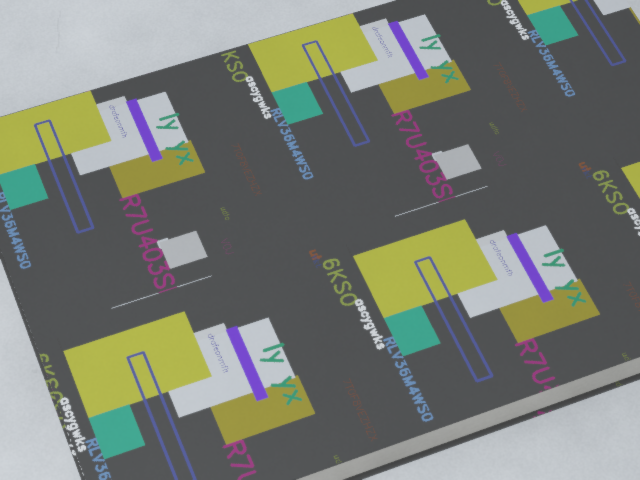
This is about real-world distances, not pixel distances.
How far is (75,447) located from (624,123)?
19.1 cm

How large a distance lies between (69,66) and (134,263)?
0.09 m

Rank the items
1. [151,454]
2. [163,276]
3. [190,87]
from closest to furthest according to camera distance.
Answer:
1. [151,454]
2. [163,276]
3. [190,87]

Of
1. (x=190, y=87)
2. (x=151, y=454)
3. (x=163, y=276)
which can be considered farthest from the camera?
(x=190, y=87)

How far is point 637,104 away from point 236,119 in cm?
12.1

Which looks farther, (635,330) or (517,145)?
(517,145)

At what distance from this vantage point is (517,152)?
52.9 centimetres

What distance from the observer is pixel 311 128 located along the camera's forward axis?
532mm

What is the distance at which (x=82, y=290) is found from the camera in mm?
498

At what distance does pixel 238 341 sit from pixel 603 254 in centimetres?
10.8

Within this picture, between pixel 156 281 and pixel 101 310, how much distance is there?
18mm

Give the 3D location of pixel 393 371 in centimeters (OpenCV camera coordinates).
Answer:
(2.0, 3.6, 48.6)

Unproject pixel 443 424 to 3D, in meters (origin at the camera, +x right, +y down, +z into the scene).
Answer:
(0.033, 0.049, 0.477)

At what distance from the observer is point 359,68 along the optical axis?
1.790 ft

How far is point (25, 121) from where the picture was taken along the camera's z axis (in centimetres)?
53.1

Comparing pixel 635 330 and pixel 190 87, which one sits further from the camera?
pixel 190 87

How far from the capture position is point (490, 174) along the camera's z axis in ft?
1.72

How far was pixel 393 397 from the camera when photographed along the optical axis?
0.48 meters

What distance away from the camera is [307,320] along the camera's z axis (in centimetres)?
49.5

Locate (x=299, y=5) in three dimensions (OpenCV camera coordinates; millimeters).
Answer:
(-7, -76, 580)

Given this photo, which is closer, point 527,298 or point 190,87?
point 527,298

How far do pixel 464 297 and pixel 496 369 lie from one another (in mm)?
24

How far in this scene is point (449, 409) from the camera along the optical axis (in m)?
0.48
